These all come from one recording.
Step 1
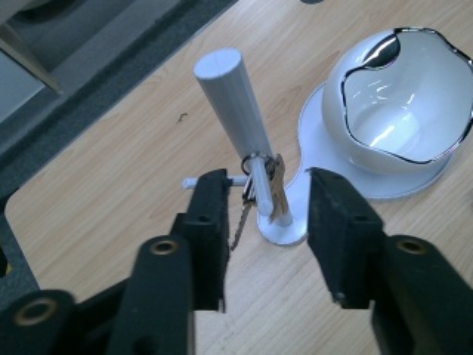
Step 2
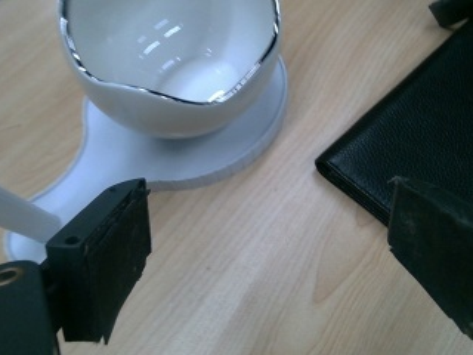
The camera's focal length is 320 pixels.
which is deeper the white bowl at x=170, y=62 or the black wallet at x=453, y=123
The white bowl
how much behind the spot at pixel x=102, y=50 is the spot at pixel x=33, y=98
Approx. 9 centimetres
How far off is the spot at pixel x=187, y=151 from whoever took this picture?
Approx. 23 centimetres
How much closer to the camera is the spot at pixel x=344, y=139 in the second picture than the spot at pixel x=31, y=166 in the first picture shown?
102 centimetres
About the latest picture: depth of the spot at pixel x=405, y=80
Approx. 24 centimetres
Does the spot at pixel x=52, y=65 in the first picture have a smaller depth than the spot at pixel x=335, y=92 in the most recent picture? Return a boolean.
False
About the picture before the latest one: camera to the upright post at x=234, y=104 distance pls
Approx. 14 centimetres
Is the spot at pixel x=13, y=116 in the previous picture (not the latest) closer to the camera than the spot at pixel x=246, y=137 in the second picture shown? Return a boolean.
False
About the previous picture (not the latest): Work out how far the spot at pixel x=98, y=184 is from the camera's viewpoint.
Approx. 43 centimetres
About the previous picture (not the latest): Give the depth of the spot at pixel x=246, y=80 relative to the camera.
Approx. 14 centimetres
